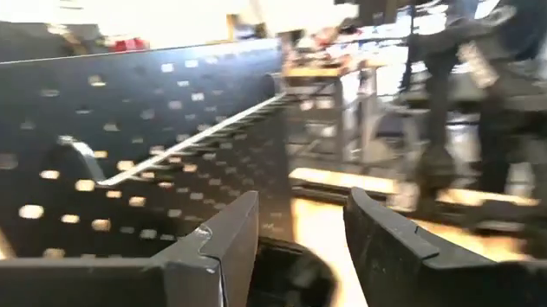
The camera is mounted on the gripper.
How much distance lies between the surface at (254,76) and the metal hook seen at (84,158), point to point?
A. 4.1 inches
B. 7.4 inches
B
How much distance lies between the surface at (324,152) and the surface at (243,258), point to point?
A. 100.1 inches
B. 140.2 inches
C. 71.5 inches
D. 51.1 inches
A
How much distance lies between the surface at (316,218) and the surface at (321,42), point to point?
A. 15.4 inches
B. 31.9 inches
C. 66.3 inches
C
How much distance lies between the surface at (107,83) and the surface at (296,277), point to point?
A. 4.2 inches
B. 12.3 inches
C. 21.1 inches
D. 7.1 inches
D
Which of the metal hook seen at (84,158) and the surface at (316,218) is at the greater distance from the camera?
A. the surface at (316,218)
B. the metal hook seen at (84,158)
A
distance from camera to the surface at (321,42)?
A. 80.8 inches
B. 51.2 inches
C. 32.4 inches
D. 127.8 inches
A
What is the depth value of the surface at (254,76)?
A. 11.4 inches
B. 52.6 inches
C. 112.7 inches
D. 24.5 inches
A
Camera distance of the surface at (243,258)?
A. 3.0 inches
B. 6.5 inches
A
